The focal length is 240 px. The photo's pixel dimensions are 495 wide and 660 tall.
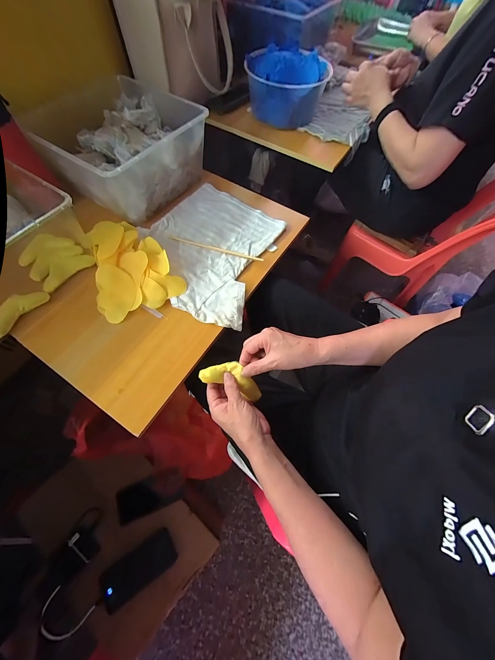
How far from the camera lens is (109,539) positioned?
0.56 meters

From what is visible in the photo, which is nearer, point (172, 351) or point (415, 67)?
point (172, 351)

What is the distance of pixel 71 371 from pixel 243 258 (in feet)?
1.28

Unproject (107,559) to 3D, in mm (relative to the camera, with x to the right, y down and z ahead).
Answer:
(-318, 522, 540)

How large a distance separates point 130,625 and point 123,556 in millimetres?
114

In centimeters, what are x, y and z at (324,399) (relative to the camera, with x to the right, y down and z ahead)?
(13.8, 12.4, 42.5)

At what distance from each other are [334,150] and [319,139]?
0.06 m

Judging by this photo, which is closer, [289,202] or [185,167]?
[185,167]

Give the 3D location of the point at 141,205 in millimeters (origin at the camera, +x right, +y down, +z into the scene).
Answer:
(-238, -280, 533)

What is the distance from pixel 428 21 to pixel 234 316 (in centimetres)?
141.8

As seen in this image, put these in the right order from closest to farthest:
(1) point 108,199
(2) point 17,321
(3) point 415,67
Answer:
(2) point 17,321 → (1) point 108,199 → (3) point 415,67

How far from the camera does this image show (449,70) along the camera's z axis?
47.0 cm

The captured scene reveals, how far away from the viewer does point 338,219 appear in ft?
3.67

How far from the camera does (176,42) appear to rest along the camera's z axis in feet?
1.84

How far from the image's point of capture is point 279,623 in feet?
2.10

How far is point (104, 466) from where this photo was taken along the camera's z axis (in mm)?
613

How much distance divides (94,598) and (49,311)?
0.62 meters

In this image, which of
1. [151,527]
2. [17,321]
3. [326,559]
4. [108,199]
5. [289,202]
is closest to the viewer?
[326,559]

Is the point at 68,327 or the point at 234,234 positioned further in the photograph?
the point at 234,234

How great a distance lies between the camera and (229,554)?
0.69m

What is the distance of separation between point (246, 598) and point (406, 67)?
1517mm

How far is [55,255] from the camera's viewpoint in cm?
49.6

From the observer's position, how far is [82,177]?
493 millimetres
